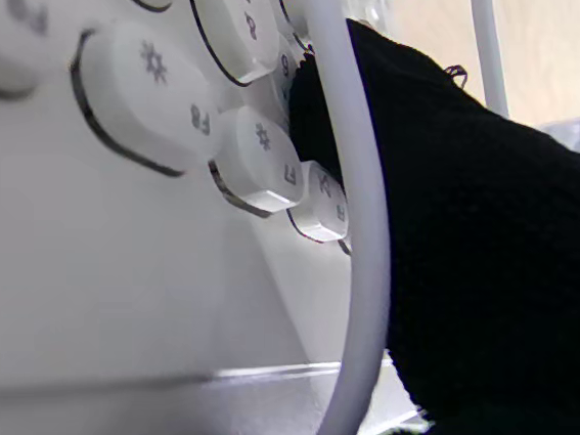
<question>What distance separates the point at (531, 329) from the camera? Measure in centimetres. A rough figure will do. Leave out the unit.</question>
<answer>7</answer>
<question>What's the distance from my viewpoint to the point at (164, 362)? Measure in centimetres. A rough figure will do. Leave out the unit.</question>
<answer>7</answer>
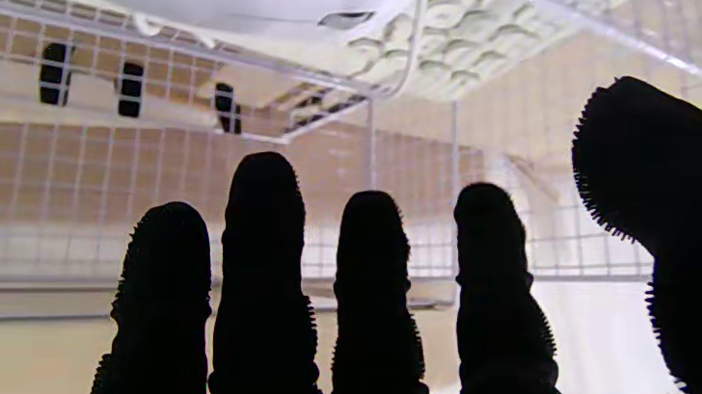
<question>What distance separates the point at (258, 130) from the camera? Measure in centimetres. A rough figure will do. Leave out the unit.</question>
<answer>54</answer>
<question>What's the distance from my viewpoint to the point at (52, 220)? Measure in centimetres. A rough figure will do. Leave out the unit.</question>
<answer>46</answer>
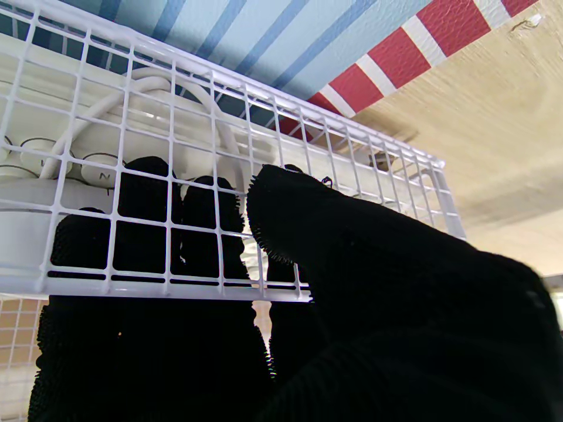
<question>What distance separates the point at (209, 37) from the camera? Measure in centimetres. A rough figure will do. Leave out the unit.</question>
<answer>12</answer>
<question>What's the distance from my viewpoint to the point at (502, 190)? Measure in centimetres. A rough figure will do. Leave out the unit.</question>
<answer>29</answer>
